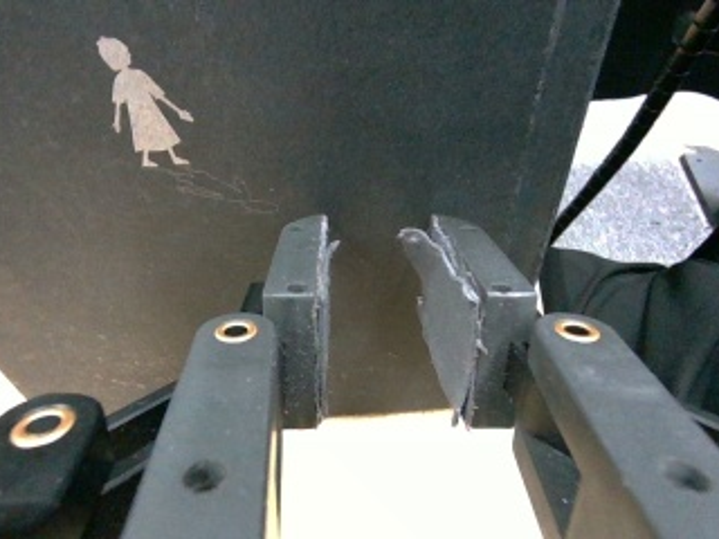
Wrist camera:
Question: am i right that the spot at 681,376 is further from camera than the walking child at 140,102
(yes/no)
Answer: Yes

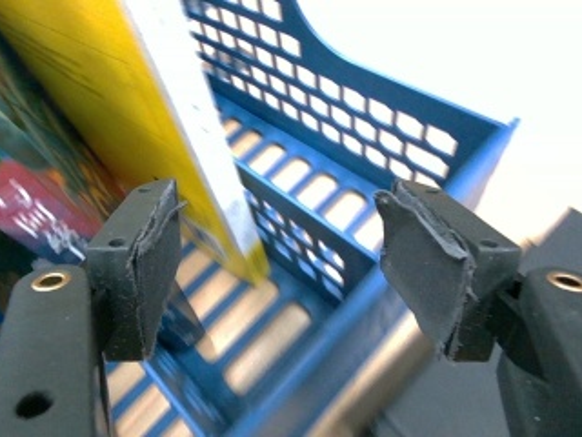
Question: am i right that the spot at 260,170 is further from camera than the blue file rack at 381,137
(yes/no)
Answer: Yes

